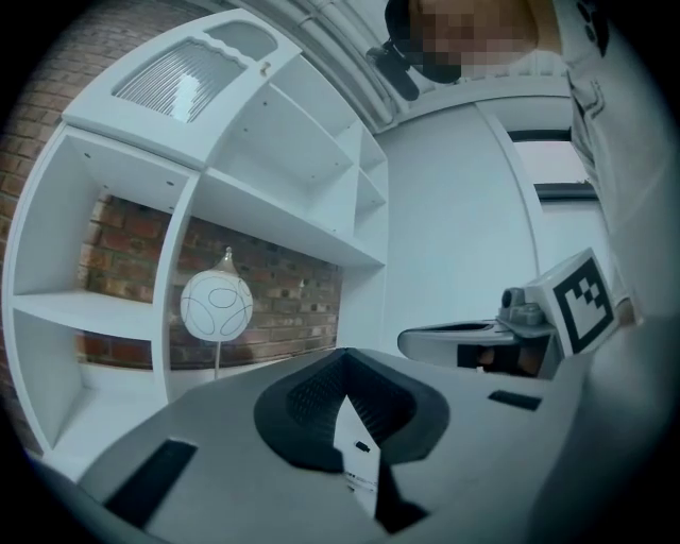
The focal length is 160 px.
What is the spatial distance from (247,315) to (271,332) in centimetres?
37.9

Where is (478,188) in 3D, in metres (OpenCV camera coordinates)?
(0.794, -0.462, 0.708)

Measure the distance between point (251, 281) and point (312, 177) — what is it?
1.581ft

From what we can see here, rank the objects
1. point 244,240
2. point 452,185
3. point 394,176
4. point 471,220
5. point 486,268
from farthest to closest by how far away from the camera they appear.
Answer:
point 394,176
point 452,185
point 471,220
point 486,268
point 244,240

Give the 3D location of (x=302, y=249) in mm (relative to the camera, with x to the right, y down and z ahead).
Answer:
(-146, -69, 575)

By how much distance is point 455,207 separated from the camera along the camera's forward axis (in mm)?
773

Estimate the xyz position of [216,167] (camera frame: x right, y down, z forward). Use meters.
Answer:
(-0.385, -0.309, 0.368)

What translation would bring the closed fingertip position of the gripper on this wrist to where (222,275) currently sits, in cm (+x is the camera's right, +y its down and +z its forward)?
(-21.0, -4.0, 12.5)

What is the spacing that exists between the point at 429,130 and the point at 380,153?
2.406 ft

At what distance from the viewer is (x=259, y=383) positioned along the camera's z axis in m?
0.061

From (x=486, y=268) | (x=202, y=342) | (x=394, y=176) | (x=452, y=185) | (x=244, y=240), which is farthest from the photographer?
(x=394, y=176)

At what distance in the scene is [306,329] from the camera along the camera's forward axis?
715 mm

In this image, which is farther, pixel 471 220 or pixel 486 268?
pixel 471 220

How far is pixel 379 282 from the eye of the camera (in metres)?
0.705

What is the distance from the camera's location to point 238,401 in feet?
0.150

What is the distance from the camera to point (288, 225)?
38.2cm

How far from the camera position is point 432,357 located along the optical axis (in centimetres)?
12.2

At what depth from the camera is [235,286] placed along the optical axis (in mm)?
241

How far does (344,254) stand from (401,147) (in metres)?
1.170

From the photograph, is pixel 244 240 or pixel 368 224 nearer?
pixel 244 240

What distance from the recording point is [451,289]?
71.8 centimetres

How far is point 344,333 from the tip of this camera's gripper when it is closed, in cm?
70.4

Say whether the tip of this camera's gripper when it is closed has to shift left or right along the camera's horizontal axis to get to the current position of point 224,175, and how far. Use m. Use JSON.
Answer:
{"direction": "left", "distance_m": 0.205}

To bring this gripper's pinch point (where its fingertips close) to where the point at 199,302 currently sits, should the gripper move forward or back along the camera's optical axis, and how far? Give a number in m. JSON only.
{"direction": "forward", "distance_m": 0.081}

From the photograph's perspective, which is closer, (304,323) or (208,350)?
(208,350)

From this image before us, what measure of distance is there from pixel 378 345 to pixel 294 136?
85.2 centimetres

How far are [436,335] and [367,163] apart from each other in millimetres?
978
